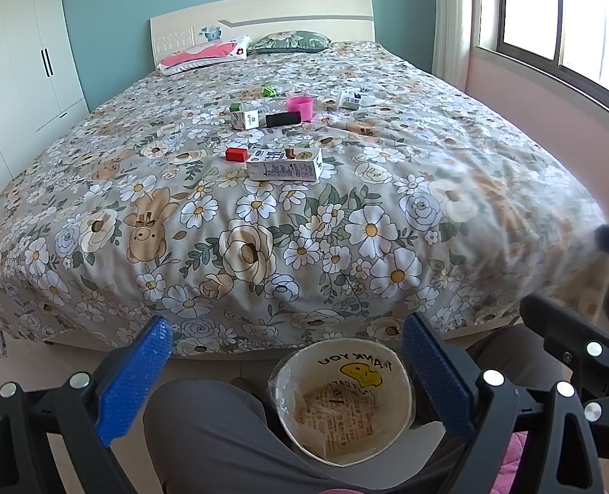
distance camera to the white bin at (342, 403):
69.3cm
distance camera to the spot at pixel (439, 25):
158.8cm
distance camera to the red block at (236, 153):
54.1cm
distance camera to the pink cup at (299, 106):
66.7cm
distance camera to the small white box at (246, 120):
63.1cm
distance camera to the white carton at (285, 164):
45.5cm
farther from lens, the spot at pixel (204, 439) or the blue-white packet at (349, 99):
the blue-white packet at (349, 99)
